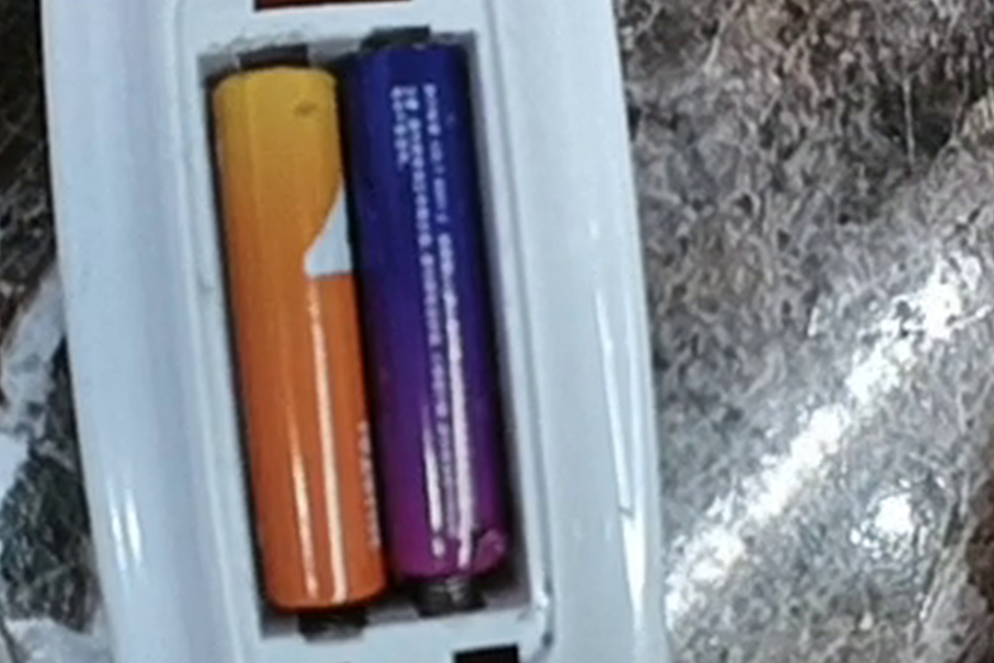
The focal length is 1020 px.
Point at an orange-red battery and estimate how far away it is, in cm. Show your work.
Location: (279, 122)
Opposite edges: (270, 69), (324, 608)
Size in pixels = √((324 − 270)² + (608 − 69)²) = 542 px
Real size ≈ 4.2 cm
Depth = focal length × real size / size in pixels = 1020 × 4.2 / 542 = 7.9 cm
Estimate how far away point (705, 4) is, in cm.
9.7
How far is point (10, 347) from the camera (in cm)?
9.3
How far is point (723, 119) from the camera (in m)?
0.098
